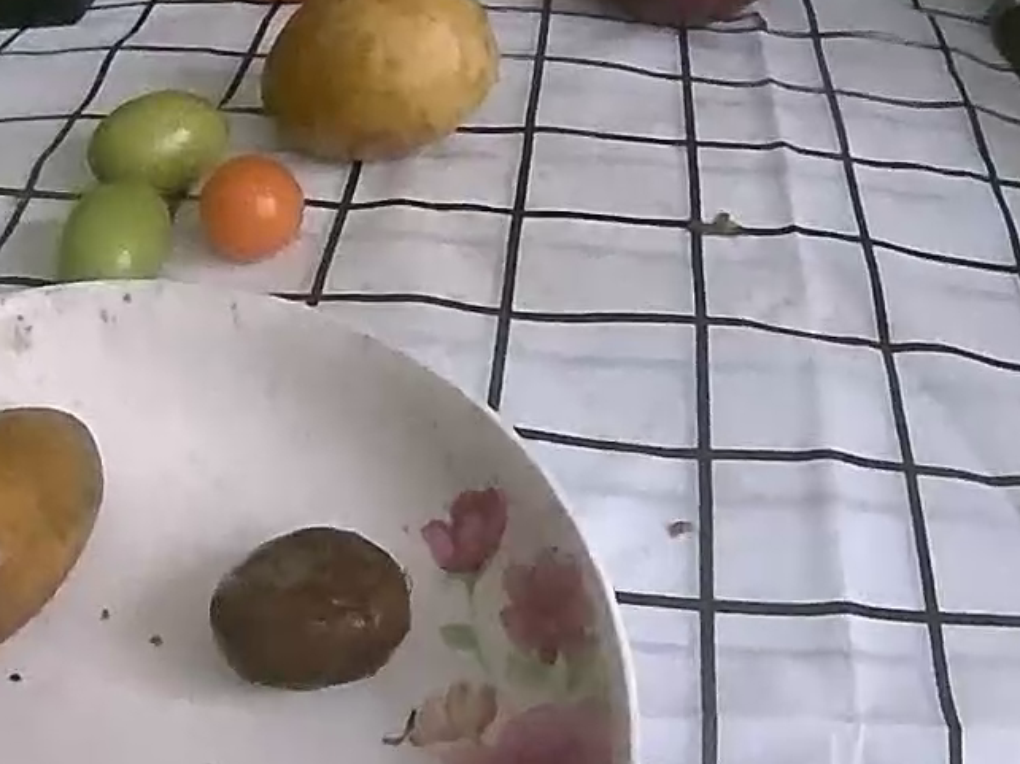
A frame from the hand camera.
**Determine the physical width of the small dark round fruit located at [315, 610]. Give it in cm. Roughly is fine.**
3 cm.

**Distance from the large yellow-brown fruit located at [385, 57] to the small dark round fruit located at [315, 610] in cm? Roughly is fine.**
16 cm.

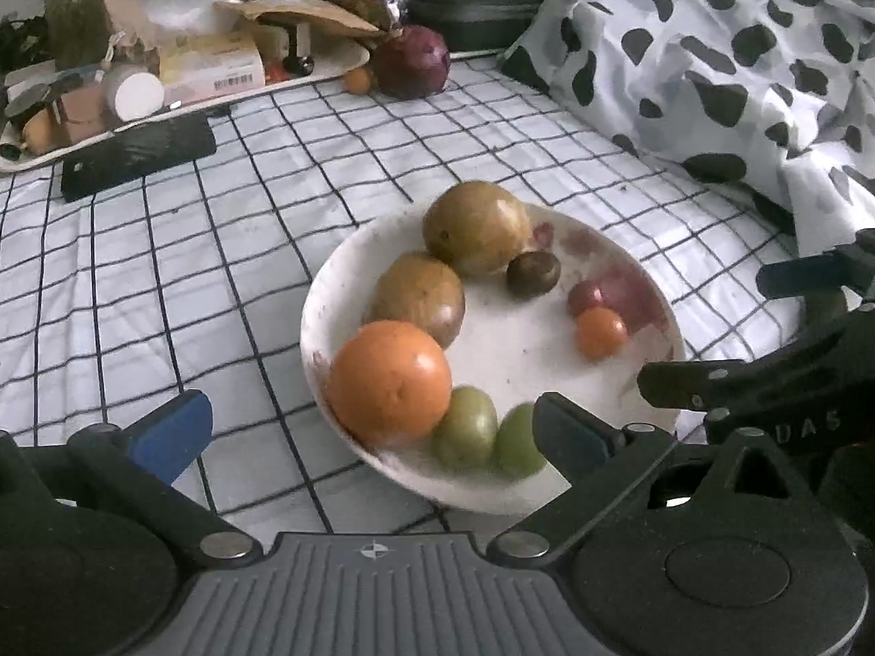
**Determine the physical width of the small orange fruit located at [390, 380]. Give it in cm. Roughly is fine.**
5 cm.

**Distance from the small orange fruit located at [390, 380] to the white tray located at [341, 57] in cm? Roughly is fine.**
46 cm.

